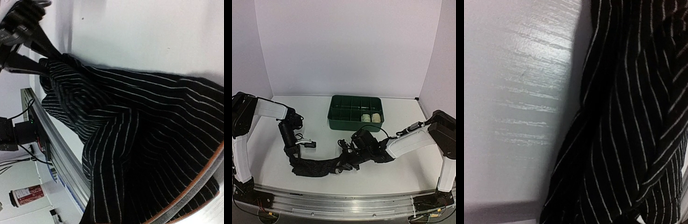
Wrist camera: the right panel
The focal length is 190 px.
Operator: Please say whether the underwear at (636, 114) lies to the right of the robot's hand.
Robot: yes
